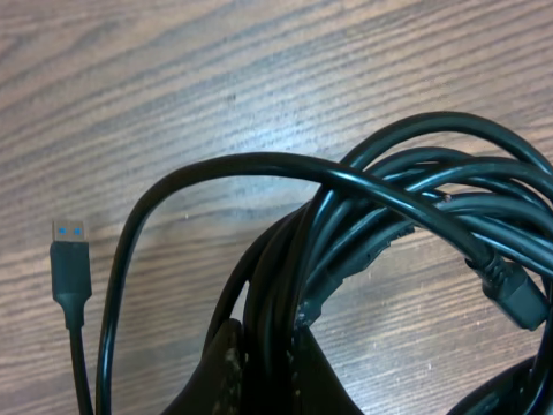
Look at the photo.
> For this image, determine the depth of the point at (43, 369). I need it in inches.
The camera is 8.1 inches from the point at (43, 369).
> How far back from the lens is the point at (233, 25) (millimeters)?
Around 229 millimeters.
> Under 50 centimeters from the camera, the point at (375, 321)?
Yep
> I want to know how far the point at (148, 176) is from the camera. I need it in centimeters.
Looks like 21.8 centimeters.
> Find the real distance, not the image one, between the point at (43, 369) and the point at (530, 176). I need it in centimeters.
About 24.5 centimeters, straight-line.
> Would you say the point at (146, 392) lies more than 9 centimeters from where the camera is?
Yep
